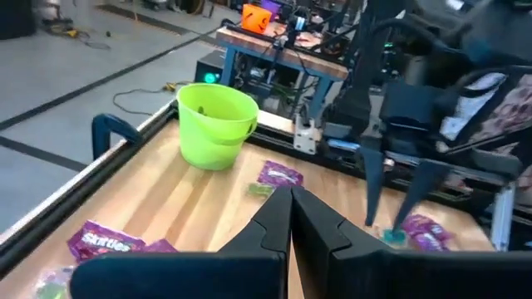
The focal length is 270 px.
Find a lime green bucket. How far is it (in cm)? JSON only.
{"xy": [219, 110], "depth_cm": 56.1}
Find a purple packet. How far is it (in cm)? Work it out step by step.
Position in the image: (278, 175)
Edges: (261, 170), (301, 184)
Apparent span = √((301 − 261)² + (184 − 170)²) = 42 px
True span ≈ 8.4 cm
Distance from the camera = focal length × true span ÷ apparent span = 270 × 8.4 ÷ 42 = 54.0 cm
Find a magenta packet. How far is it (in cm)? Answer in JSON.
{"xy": [158, 245], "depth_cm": 34.8}
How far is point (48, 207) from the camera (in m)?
0.334
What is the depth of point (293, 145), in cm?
61.9
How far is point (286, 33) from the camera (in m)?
1.590
